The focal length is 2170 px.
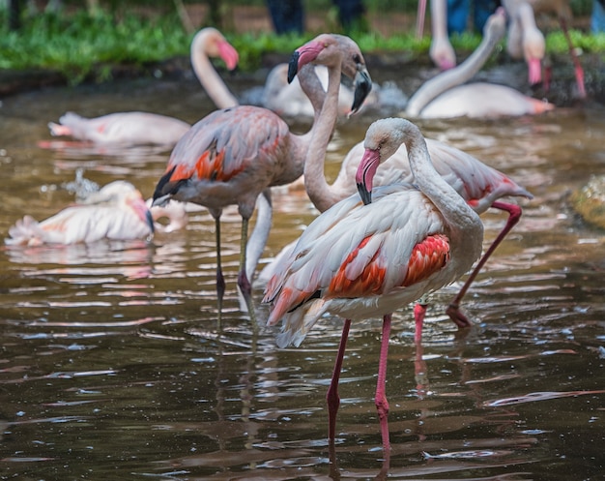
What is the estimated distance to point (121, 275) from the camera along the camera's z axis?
1144cm

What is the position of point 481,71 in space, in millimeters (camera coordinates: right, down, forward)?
(1936, -1826, 23422)

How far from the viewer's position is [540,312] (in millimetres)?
9453

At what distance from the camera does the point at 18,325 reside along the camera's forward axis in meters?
9.50

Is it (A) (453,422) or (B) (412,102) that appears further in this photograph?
(B) (412,102)

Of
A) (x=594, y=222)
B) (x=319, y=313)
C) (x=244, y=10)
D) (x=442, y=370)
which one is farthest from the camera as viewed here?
(x=244, y=10)

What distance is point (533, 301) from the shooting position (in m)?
9.78

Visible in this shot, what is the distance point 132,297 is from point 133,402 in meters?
2.84

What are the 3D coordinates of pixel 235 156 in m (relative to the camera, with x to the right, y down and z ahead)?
(-0.30, -0.38, 9.79)

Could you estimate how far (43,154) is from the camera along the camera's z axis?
18.0 m

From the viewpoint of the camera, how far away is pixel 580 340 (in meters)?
8.59

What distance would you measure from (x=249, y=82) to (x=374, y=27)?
11.2 metres

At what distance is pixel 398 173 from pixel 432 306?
3.62 feet

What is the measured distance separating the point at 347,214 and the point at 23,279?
4.23 metres

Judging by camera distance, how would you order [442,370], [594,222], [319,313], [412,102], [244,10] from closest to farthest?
[319,313] → [442,370] → [594,222] → [412,102] → [244,10]

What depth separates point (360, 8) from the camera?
28.2 meters

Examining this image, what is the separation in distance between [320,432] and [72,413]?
93 centimetres

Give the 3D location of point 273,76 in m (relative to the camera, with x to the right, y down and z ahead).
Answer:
(-0.26, -1.51, 20.09)

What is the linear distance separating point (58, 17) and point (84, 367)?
21148 mm

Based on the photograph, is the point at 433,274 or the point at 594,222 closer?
the point at 433,274

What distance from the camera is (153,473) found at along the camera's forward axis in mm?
6297

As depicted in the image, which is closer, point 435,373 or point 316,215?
point 435,373

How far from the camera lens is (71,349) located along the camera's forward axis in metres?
8.84
